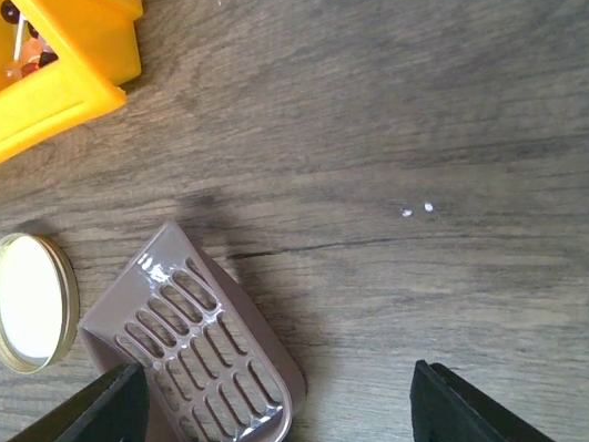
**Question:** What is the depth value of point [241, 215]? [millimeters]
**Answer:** 192 mm or so.

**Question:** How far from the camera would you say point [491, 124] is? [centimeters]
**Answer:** 14.8 cm, roughly.

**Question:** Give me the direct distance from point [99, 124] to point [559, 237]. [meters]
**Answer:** Roughly 0.222 m.

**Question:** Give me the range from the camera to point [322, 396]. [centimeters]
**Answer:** Approximately 17.4 cm.

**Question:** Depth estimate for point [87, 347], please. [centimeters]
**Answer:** Its depth is about 20.6 cm.

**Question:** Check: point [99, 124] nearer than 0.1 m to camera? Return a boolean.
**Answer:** false

